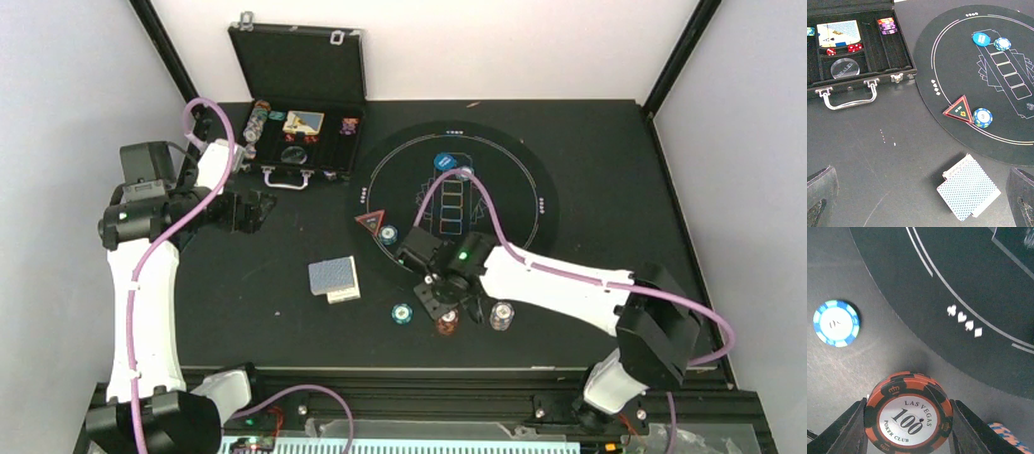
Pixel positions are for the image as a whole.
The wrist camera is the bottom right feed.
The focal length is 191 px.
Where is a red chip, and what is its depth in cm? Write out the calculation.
Pixel: (907, 416)
Edge pixels: (866, 404), (951, 426)
Size in pixels = √((951 − 866)² + (426 − 404)²) = 88 px
True size ≈ 4.0 cm
Depth = focal length × true size / size in pixels = 191 × 4.0 / 88 = 8.7 cm
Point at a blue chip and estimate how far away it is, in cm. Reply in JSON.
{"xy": [836, 323], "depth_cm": 16.7}
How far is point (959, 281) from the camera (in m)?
0.168
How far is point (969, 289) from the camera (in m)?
0.170
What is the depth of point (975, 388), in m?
0.188
